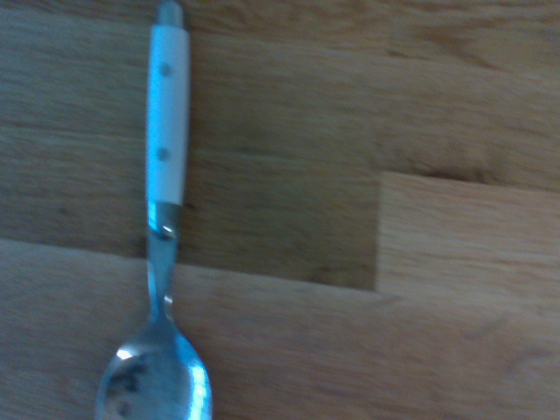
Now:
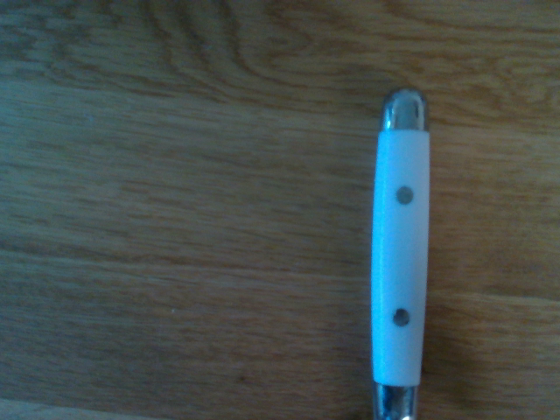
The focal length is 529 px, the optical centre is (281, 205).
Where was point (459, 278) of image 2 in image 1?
[217, 140]
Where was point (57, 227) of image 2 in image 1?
out of view
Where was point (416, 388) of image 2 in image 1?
[176, 206]
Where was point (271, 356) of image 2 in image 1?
[83, 193]
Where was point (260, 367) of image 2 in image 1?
[75, 201]
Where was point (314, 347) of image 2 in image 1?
[114, 187]
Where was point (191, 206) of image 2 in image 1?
[28, 87]
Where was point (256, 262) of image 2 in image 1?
[75, 127]
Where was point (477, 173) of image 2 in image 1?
[232, 67]
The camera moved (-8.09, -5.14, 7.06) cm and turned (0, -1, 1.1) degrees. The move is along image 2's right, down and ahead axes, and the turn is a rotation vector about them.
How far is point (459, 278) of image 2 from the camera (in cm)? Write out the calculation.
Match in image 1: (217, 140)
Lens distortion: small
Corrected for the turn = (217, 140) rotated by (0, 1, -1.1) degrees = (225, 141)
Parallax in x = 225 - 459 = -234 px
Pixels from centre = 225 - 281 = -56 px
Depth = (focal length · move right - pixels from centre · move ahead) / parallax = (529 · (-8.09) - (-56) · 7.06) / (-234) = (-4279.61 - (-395.36)) / (-234) = -3884.25 / (-234) = 16.6 cm
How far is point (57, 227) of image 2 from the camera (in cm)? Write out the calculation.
Match in image 1: out of view, so can't triangulate
Depth ≈ 17.3 cm
